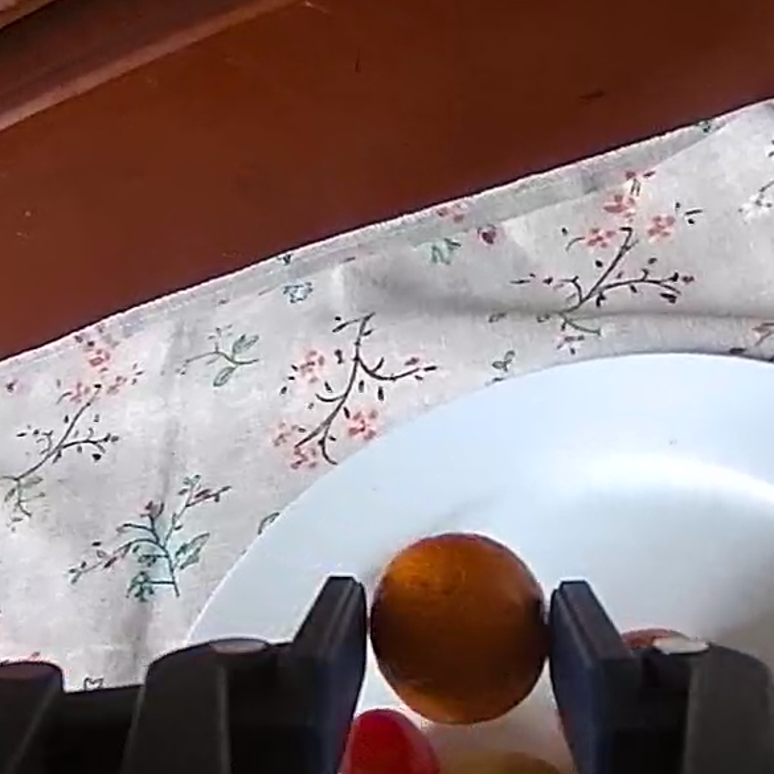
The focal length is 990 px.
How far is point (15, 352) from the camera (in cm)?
38.3
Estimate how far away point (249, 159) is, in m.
0.33
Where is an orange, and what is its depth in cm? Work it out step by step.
Pixel: (458, 627)
Endpoints: (451, 533), (466, 723)
Apparent span = √((466 - 451)² + (723 - 533)²) = 191 px
Physical span ≈ 2.9 cm
Distance from the camera = focal length · physical span / apparent span = 990 · 2.9 / 191 = 15.0 cm
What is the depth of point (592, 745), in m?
0.10
